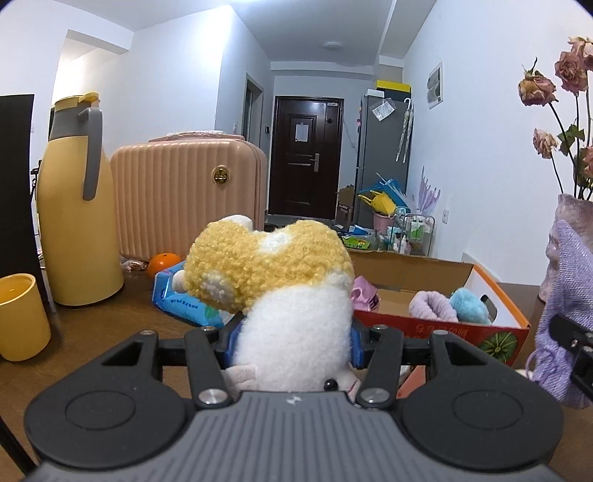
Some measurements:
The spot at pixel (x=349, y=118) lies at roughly 4.1m from the camera.
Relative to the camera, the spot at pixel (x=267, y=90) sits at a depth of 3.8m.
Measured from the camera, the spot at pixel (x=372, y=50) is 3.0m away.
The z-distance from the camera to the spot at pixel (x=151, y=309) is 0.4m.
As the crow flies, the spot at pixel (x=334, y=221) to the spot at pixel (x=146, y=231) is 4.3m.
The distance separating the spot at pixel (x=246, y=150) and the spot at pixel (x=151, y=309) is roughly 0.3m.
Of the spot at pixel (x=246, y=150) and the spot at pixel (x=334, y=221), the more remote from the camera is the spot at pixel (x=334, y=221).
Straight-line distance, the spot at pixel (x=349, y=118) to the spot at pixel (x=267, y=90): 1.4m.
